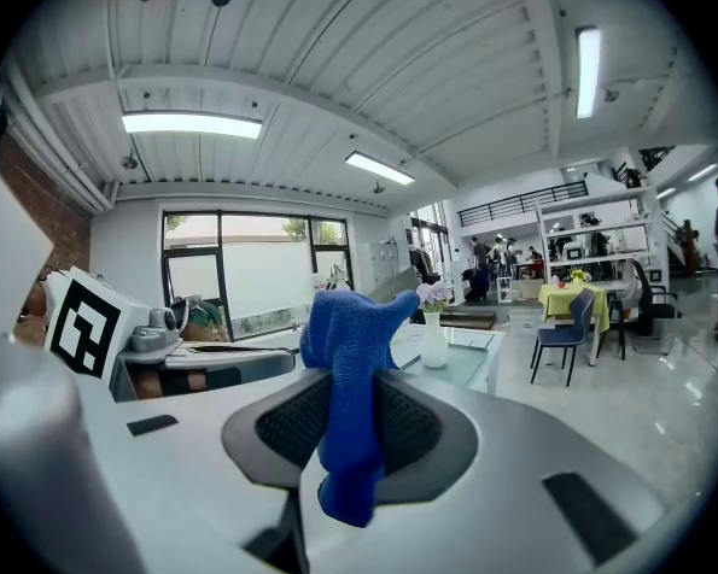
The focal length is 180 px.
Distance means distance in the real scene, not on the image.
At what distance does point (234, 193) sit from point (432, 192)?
12.431 feet

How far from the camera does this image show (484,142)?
6.400 ft

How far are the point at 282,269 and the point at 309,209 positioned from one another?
4.173 ft

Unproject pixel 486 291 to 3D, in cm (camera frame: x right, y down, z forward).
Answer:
(299.9, 10.6, 377.5)

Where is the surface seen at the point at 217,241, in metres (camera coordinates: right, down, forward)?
(-2.310, -0.737, 2.493)

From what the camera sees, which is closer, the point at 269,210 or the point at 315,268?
the point at 269,210

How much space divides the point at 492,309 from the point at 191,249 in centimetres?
532.2

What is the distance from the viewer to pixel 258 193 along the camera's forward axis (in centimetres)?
257.4

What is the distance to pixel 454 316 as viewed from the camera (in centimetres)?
320.6

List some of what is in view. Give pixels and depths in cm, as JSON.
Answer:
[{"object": "blue cloth", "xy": [348, 341], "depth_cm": 9.7}]

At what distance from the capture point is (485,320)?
9.641 feet

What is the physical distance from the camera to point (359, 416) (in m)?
0.09

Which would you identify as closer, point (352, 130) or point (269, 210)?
point (352, 130)

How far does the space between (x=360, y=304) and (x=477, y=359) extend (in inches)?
27.99

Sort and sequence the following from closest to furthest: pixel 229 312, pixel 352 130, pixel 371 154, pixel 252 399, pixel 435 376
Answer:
pixel 252 399 < pixel 435 376 < pixel 352 130 < pixel 371 154 < pixel 229 312

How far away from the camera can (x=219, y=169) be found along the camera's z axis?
6.141 feet

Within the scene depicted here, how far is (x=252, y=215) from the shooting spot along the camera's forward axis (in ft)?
9.40

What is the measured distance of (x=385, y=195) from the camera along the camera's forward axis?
3757mm
